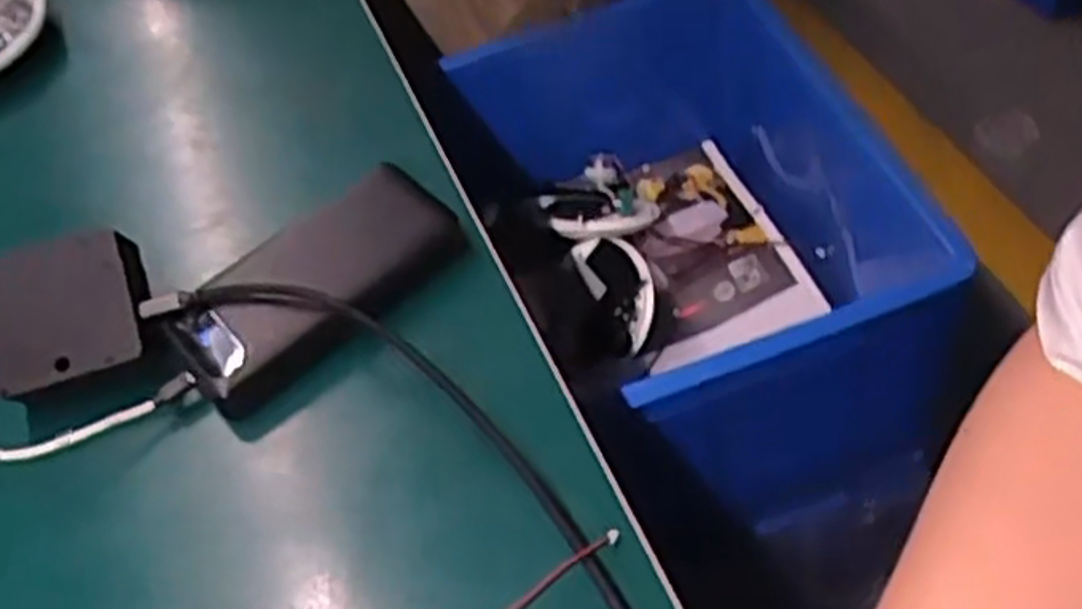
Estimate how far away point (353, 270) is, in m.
0.532
